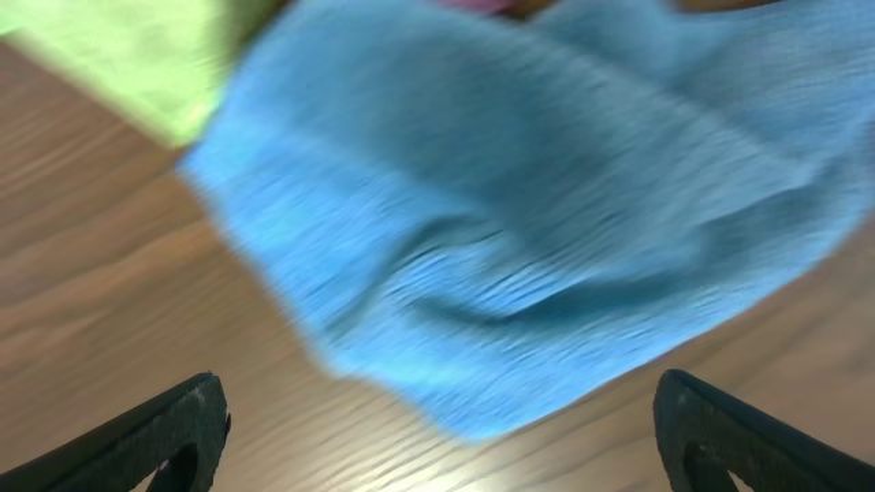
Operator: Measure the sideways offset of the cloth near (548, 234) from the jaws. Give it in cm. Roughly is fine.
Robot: right by 5
